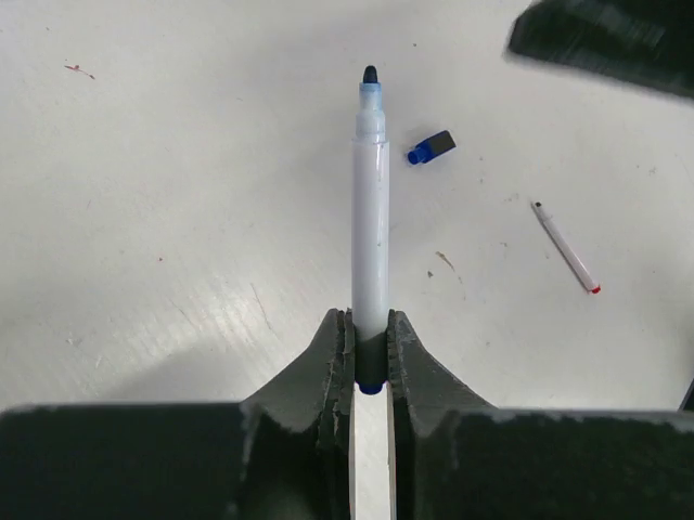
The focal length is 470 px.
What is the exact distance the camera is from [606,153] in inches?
15.83

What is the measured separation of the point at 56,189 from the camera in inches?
8.01

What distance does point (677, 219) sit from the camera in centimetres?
43.9

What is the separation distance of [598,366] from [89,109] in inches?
14.10

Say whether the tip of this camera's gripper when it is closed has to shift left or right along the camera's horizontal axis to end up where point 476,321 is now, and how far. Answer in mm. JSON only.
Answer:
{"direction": "right", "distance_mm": 73}

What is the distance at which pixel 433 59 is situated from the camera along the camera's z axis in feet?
1.064

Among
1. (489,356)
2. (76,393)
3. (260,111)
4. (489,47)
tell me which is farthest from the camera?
(489,47)

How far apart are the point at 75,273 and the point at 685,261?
497 mm

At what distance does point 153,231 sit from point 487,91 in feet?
0.838

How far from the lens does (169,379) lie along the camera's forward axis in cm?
20.7

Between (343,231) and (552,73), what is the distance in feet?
0.853

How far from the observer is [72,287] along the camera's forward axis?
0.199 m

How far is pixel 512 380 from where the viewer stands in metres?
0.297

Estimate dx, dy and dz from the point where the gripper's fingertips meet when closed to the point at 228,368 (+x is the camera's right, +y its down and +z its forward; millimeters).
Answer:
(-63, 30, 70)

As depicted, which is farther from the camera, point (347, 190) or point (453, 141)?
point (453, 141)

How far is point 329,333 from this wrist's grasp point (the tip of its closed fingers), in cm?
3.1

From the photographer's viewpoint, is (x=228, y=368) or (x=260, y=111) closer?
(x=228, y=368)

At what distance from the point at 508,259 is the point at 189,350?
0.212 metres

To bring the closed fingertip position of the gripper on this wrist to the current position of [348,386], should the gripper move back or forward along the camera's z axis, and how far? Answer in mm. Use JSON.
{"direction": "back", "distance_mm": 51}

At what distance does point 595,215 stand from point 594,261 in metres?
0.042

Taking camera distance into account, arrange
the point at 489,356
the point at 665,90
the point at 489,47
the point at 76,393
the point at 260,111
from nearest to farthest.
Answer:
the point at 665,90
the point at 76,393
the point at 260,111
the point at 489,356
the point at 489,47

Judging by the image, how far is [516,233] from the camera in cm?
32.7

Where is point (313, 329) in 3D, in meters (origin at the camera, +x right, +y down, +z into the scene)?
(-0.016, 0.036, 0.242)

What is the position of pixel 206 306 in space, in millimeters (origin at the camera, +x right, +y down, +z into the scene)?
(-64, 21, 221)

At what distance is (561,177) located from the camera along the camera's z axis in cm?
36.5

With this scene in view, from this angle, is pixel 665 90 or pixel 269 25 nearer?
pixel 665 90

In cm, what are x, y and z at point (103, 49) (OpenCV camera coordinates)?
(-11.2, -9.7, 22.4)
